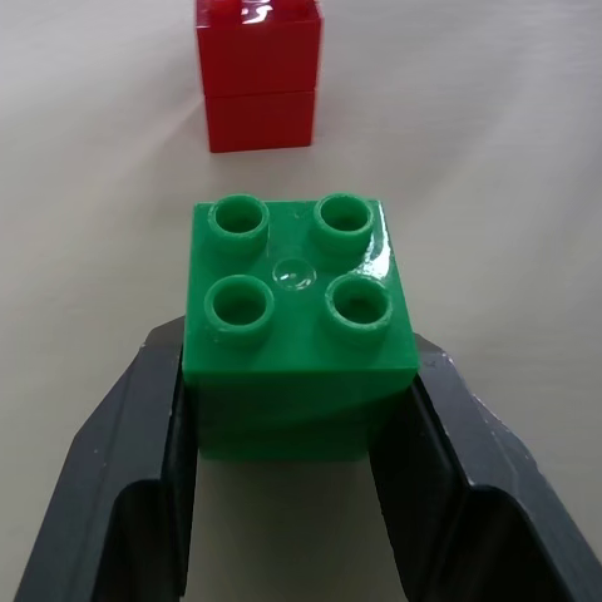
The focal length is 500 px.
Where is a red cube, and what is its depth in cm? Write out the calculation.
Location: (260, 75)
Opposite edges: (201, 76), (316, 76)
Size in pixels = 316 − 201 = 115 px
Real size ≈ 3.1 cm
Depth = focal length × real size ÷ size in pixels = 500 × 3.1 ÷ 115 = 13.5 cm
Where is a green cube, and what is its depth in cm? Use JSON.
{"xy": [296, 321], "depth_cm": 7.0}
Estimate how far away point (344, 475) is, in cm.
7.7
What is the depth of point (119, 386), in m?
0.068
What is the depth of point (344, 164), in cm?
14.3
